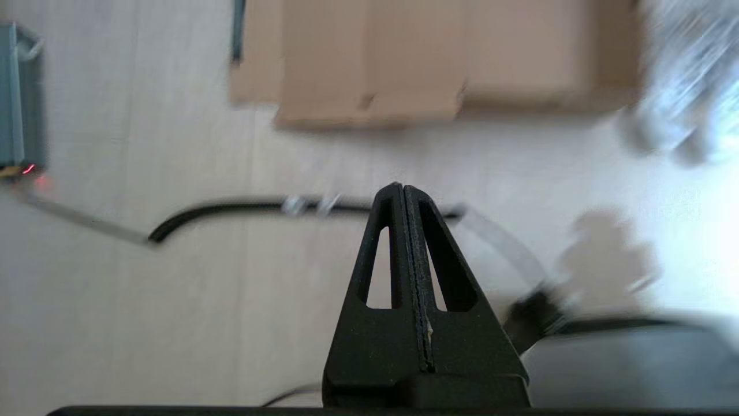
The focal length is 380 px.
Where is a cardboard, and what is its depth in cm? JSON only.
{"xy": [360, 62], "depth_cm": 62.4}
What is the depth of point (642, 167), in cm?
70.6
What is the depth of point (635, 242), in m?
0.695
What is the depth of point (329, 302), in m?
0.639
